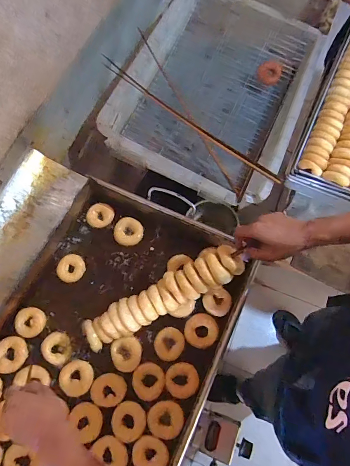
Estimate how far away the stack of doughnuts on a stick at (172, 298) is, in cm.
73.9
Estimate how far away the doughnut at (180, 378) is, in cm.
73.3
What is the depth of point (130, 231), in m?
0.842
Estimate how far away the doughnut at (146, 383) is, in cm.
71.5
